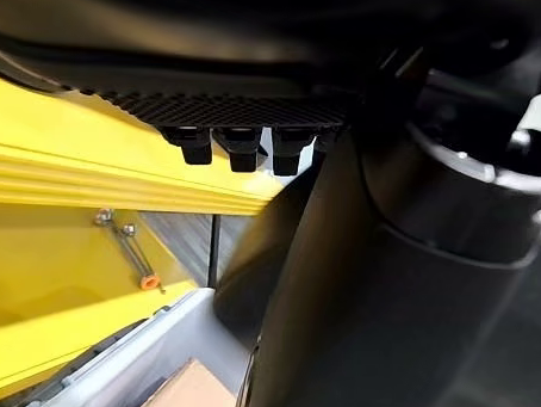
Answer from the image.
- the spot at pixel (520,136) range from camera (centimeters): 5.5
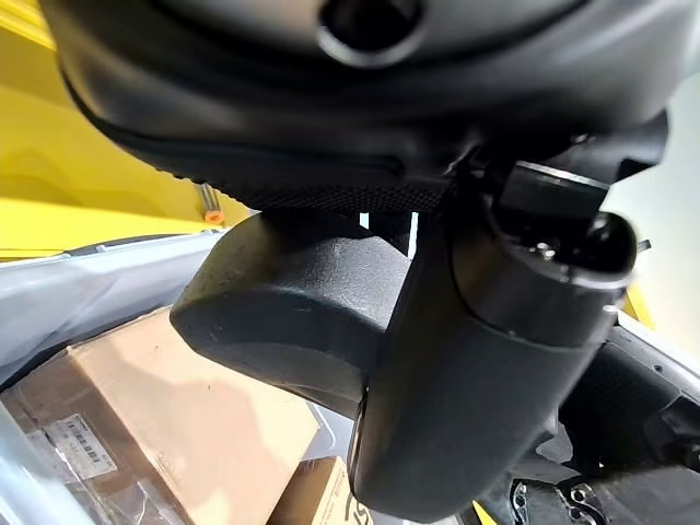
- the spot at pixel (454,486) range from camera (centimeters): 8.0
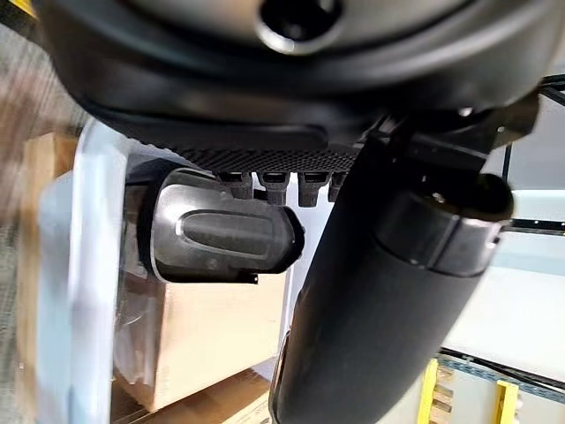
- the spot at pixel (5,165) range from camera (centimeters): 44.4
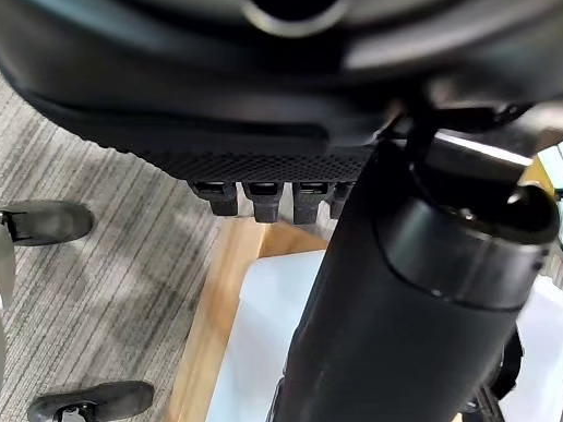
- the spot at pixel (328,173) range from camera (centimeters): 9.4
